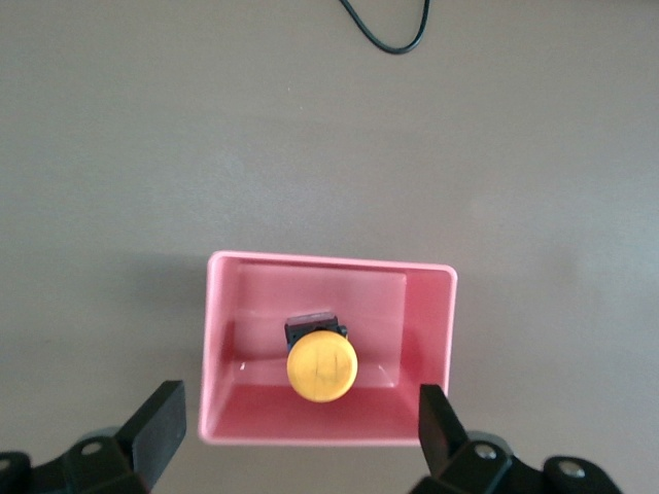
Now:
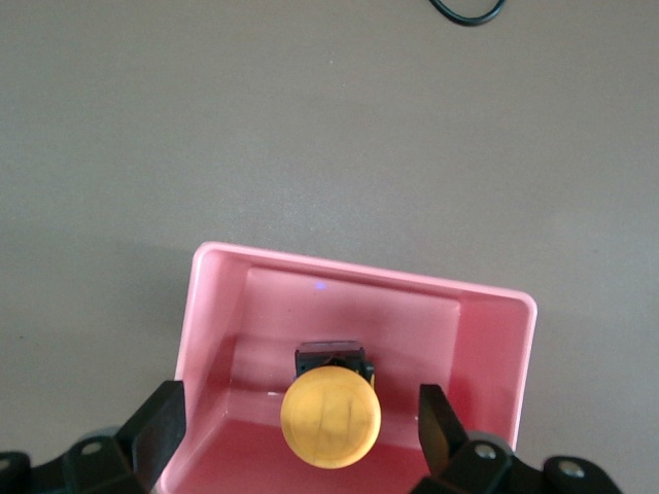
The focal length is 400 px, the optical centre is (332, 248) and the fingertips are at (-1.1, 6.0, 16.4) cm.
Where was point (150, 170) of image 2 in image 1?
[144, 189]
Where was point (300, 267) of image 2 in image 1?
[284, 261]
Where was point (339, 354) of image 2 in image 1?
[320, 323]
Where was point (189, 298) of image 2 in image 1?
[208, 296]
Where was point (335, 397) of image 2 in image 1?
[325, 351]
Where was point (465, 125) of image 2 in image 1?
[399, 134]
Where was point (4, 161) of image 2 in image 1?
[8, 190]
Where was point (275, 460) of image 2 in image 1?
[277, 408]
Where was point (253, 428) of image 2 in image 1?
[256, 388]
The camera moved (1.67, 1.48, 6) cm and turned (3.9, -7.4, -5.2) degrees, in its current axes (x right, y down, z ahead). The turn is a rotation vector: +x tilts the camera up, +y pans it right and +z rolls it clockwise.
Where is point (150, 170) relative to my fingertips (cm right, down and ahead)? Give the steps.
Match in image 1: (144, 189)
Lens distortion: small
Without the rotation = (144, 189) rotated by (-3.9, 7.4, 5.2) degrees = (209, 205)
Disparity in x = 209 - 150 = 59 px
Pixels from centre = 209 - 332 = -123 px
Depth = (focal length × move right - pixels from centre × move ahead) / disparity = (400 × 1.67 - (-123) × 6) / 59 = (668 - (-738)) / 59 = 1406 / 59 = 23.8 cm
Right of the camera = (x - centre x) × depth / focal length = (150 - 332) × 23.8 / 400 = -10.8 cm
Down from the camera = (y - centre y) × depth / focal length = (170 - 248) × 23.8 / 400 = -4.6 cm
From the fingertips = (right, down, depth) - fingertips = (-10.8, -4.6, 23.8) - (-1.1, 6.0, 16.4) = (-9.7, -10.6, 7.4) cm
Between the fingers? no
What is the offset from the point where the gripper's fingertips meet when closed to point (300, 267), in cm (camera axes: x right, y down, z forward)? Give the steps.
Match in image 1: (284, 261)
Lens distortion: small
Without the rotation = (284, 261) rotated by (-3.9, 7.4, 5.2) degrees = (334, 286)
Disparity in x = 334 - 300 = 34 px
Pixels from centre = 334 - 332 = 2 px
Depth = (focal length × move right - pixels from centre × move ahead) / disparity = (400 × 1.67 - 2 × 6) / 34 = (668 - 12) / 34 = 656 / 34 = 19.3 cm
Right of the camera = (x - centre x) × depth / focal length = (300 - 332) × 19.3 / 400 = -1.5 cm
Down from the camera = (y - centre y) × depth / focal length = (267 - 248) × 19.3 / 400 = 0.9 cm
From the fingertips = (right, down, depth) - fingertips = (-1.5, 0.9, 19.3) - (-1.1, 6.0, 16.4) = (-0.4, -5.1, 2.9) cm
Between the fingers? no
